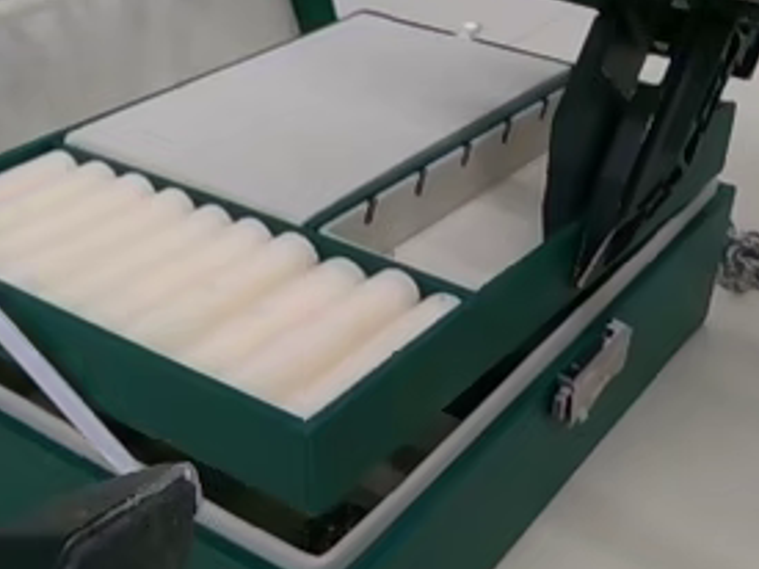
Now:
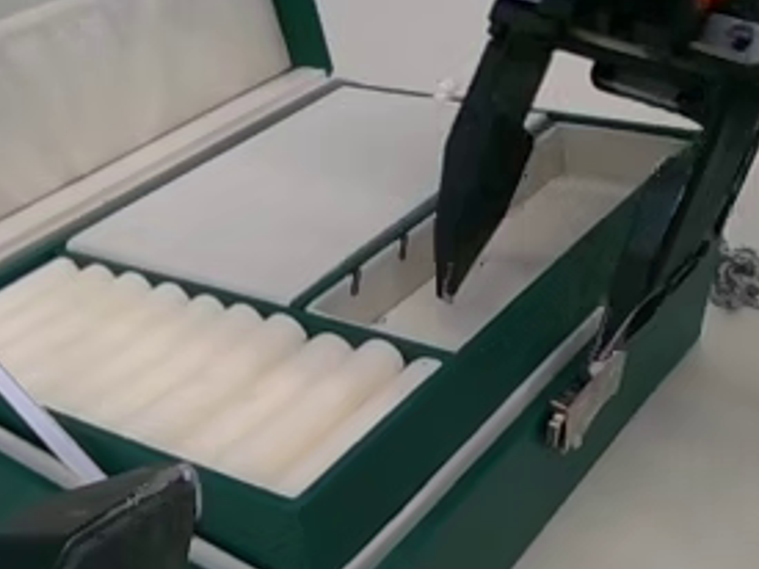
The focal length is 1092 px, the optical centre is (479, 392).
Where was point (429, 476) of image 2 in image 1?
[436, 443]
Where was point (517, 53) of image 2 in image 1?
moved
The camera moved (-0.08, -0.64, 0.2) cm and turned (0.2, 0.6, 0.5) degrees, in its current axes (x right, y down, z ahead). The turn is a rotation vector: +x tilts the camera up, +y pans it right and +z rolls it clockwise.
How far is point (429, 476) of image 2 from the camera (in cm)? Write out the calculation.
Same point in image 1: (436, 443)
Lens distortion: small
With the camera's turn undone = (436, 443) rotated by (-0.2, -0.6, -0.5) degrees = (425, 447)
Disparity in y = 447 - 476 = -29 px
Pixels from centre = 447 - 392 = 55 px
Depth = (focal length * move down - pixels from centre * move ahead) / disparity = (1092 * (-0.64) - 55 * 0.2) / (-29) = (-698.88 - 11) / (-29) = -709.88 / (-29) = 24.5 cm
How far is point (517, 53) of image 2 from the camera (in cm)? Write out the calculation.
Same point in image 1: it moved, so can't triangulate
Depth by eye ≈ 28.8 cm
